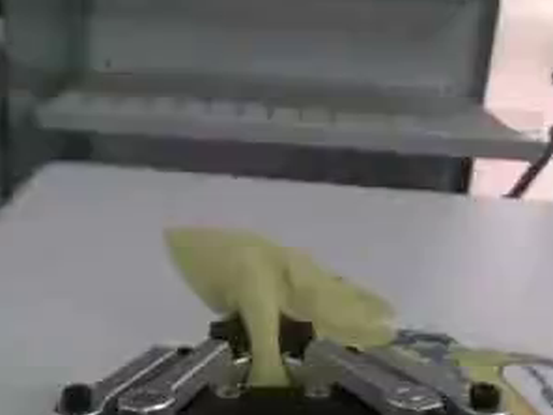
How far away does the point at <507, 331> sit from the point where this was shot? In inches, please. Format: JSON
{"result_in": 16.0}

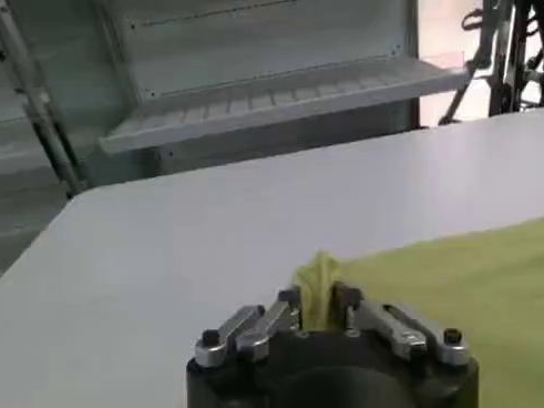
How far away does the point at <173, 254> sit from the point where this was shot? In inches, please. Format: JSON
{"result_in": 11.7}

